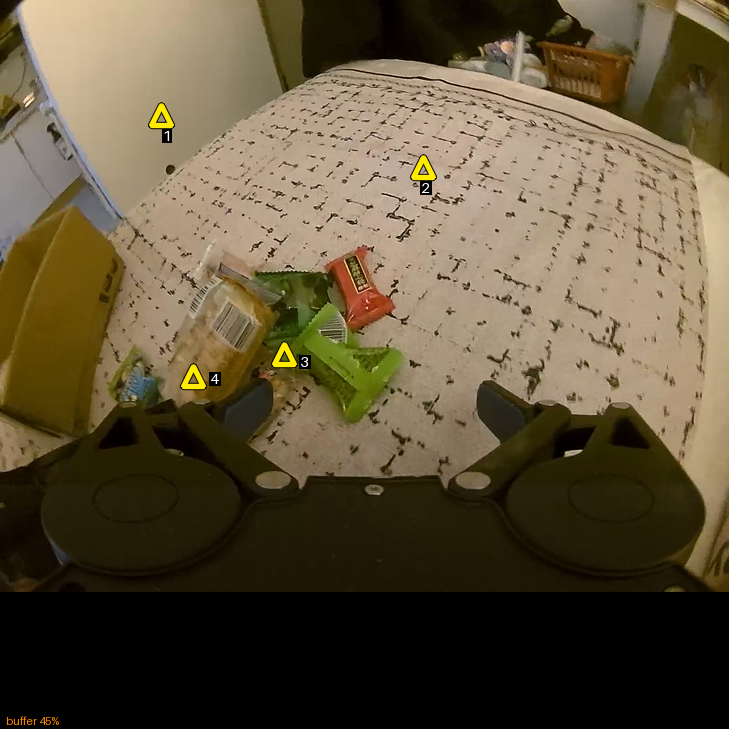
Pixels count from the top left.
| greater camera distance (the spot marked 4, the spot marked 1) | The spot marked 1 |
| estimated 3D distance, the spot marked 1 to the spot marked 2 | 47.2 in |
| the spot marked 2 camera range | 11.0 in |
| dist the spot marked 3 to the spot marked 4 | 2.1 in |
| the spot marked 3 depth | 7.2 in |
